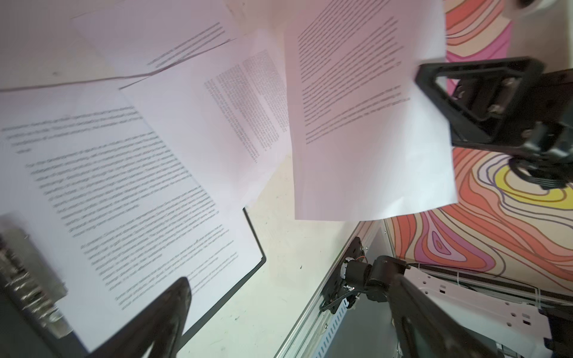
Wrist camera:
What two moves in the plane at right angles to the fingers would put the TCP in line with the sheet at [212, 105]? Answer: left 11 centimetres / up 4 centimetres
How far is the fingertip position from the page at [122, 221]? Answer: 23 centimetres
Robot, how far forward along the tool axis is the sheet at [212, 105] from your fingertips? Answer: 26 centimetres
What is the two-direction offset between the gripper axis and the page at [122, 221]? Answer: left 19 centimetres / down 6 centimetres
